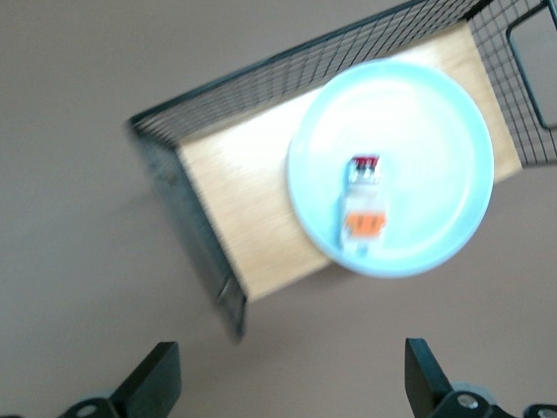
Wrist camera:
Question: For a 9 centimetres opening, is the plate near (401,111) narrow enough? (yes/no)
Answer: No.

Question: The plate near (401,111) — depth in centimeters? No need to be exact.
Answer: 34 centimetres.

